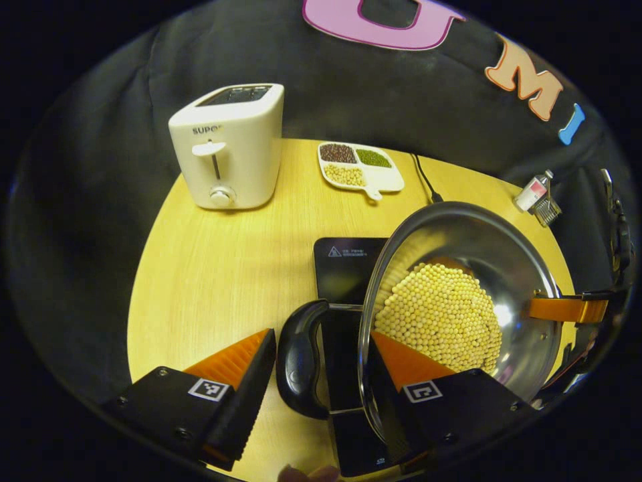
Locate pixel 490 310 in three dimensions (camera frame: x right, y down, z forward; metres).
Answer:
(0.204, 0.094, 0.183)

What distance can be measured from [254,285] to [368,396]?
177mm

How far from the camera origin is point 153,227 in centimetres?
24.2

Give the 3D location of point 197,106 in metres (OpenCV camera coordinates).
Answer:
(-0.145, -0.181, 0.171)

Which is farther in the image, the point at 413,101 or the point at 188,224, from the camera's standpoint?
the point at 413,101

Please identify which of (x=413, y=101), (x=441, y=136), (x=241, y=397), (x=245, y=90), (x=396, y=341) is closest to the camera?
(x=241, y=397)

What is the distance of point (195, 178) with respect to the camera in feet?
0.717

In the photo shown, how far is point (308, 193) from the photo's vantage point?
0.324 m

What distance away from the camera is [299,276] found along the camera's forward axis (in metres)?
0.242

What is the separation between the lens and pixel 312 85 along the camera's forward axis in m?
0.299

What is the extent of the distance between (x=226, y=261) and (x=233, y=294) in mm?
48

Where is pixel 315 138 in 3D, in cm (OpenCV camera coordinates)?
(-1.1, -25.5, 42.2)

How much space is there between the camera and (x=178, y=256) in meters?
0.226

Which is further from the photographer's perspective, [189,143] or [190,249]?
[190,249]

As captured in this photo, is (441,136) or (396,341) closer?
(396,341)

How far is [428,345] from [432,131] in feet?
1.608

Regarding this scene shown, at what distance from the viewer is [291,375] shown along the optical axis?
0.098 m

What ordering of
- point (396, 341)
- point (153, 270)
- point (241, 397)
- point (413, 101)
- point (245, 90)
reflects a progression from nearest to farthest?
point (241, 397), point (396, 341), point (153, 270), point (245, 90), point (413, 101)

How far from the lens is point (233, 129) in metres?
0.172

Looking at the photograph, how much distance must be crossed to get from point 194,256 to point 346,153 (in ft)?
1.102

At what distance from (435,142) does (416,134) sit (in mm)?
63

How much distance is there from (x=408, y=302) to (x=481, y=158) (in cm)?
57.0

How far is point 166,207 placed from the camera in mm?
267
